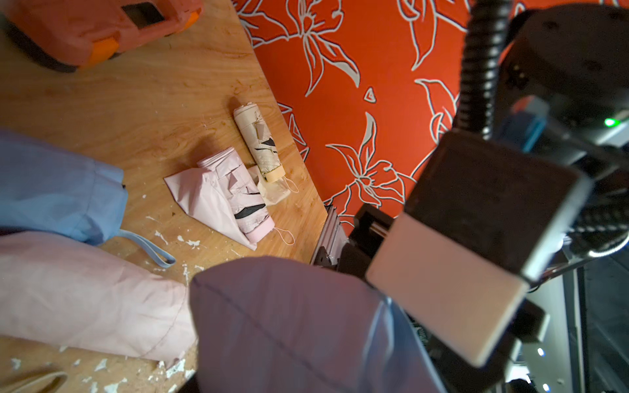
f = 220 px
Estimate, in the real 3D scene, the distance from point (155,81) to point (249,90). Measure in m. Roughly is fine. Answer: 0.24 meters
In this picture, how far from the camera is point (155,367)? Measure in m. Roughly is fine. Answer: 0.24 meters
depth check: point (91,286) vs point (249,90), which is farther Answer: point (249,90)
